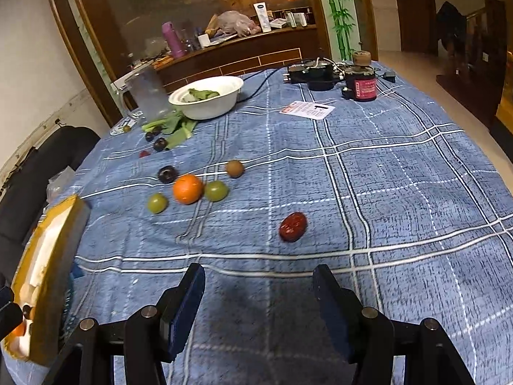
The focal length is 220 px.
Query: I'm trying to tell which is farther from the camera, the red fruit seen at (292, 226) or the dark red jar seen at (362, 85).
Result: the dark red jar
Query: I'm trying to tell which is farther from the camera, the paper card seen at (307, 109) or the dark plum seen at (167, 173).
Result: the paper card
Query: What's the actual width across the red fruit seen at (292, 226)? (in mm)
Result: 29 mm
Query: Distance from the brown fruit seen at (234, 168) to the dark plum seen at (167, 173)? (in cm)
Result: 10.6 cm
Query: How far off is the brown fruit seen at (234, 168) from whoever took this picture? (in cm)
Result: 26.4 cm
